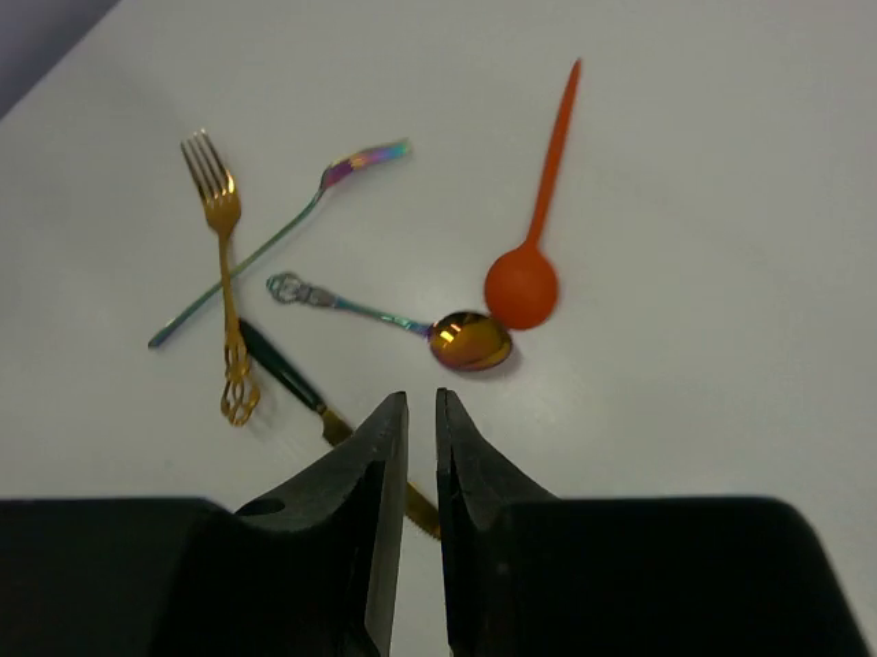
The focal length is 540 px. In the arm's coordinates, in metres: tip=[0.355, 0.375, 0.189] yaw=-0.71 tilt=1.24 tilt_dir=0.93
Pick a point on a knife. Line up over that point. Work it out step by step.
Knife: pixel (421, 509)
Where the gripper would land: (492, 467)
Offset right in the image ≈ -0.040 m
Offset up in the image ≈ -0.020 m
Image right, in the arm's axes = (cos(yaw), sin(yaw)) = (cos(-0.71), sin(-0.71)) = (0.758, -0.652)
Image up, in the arm's axes = (-sin(yaw), cos(yaw)) = (0.652, 0.758)
Move = offset right · image right + offset up · image up = -0.040 · (0.758, -0.652) + (-0.020) · (0.652, 0.758) = (-0.043, 0.011) m
Goal = tip + move = (0.355, 0.375) + (-0.043, 0.011) = (0.312, 0.386) m
Distance to move = √((-0.043)² + 0.011²) = 0.044 m
Lined up already (within 0.02 m)? 0.044 ≥ 0.02, so no
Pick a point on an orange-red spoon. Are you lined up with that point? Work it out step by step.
Orange-red spoon: pixel (522, 286)
Where the gripper would land: (492, 467)
Offset right in the image ≈ 0.024 m
Offset up in the image ≈ 0.097 m
Image right, in the arm's axes = (cos(yaw), sin(yaw)) = (cos(-0.71), sin(-0.71)) = (0.758, -0.652)
Image up, in the arm's axes = (-sin(yaw), cos(yaw)) = (0.652, 0.758)
Move = offset right · image right + offset up · image up = 0.024 · (0.758, -0.652) + 0.097 · (0.652, 0.758) = (0.081, 0.058) m
Goal = tip + move = (0.355, 0.375) + (0.081, 0.058) = (0.436, 0.433) m
Distance to move = √(0.081² + 0.058²) = 0.100 m
Lined up (within 0.02 m)? 0.100 ≥ 0.02, so no
